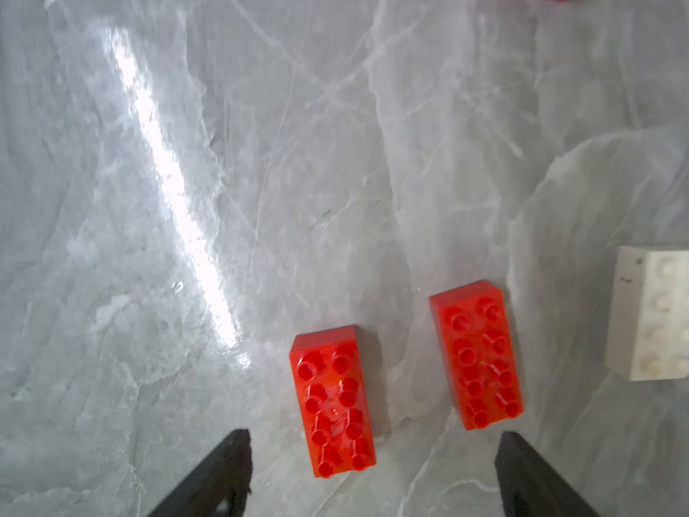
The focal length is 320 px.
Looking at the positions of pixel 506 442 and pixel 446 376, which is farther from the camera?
pixel 446 376

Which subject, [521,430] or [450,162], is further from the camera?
[521,430]

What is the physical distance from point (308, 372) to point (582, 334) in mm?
152

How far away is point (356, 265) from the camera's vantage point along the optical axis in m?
0.164

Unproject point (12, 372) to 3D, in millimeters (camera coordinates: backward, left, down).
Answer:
(-175, 162, 52)

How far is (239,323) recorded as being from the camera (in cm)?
17.0

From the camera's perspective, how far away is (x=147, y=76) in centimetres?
15.2

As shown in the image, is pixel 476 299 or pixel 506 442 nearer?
pixel 506 442

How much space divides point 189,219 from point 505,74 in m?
0.164

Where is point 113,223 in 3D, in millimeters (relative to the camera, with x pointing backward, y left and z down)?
(-162, 106, -15)

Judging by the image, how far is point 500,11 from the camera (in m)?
0.145

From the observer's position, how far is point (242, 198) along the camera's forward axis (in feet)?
0.524

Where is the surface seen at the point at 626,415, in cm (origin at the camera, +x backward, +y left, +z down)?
(-17.7, -17.0, 8.8)

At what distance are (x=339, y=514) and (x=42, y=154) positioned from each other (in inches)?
8.94

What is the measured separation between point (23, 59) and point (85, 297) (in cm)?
9.8

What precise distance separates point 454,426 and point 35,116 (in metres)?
0.247

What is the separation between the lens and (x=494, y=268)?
6.44 inches

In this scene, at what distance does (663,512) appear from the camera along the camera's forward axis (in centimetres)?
18.7

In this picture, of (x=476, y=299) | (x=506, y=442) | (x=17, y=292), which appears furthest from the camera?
(x=17, y=292)

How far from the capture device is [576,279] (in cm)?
16.4

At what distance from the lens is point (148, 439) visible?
7.09 inches

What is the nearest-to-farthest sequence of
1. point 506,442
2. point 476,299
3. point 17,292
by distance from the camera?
point 506,442, point 476,299, point 17,292

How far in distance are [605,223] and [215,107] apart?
0.202m
